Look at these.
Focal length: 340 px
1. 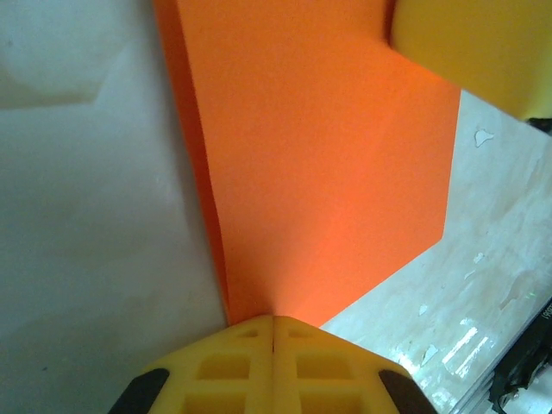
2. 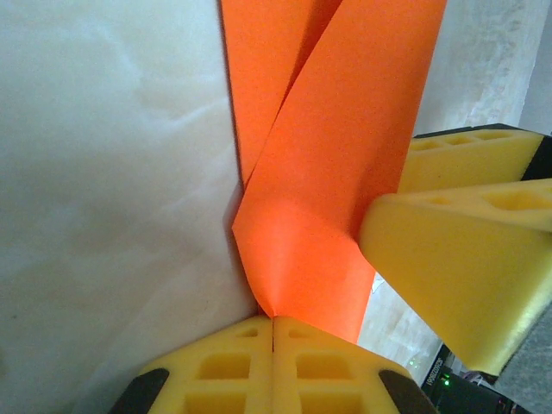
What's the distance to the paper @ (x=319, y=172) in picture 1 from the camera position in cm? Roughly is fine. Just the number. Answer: 8
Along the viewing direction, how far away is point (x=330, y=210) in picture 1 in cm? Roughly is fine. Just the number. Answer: 9
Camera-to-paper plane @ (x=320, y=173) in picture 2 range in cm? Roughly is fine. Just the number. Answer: 8
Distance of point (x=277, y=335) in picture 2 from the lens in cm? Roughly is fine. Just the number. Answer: 8
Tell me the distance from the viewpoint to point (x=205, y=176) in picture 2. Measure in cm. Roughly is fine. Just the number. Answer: 7
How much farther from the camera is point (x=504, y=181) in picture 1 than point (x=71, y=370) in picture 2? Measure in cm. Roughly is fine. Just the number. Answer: 11
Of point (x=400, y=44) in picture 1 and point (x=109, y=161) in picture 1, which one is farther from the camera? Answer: point (x=400, y=44) in picture 1
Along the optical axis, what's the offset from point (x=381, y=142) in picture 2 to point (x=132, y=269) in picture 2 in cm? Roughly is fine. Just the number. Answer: -2
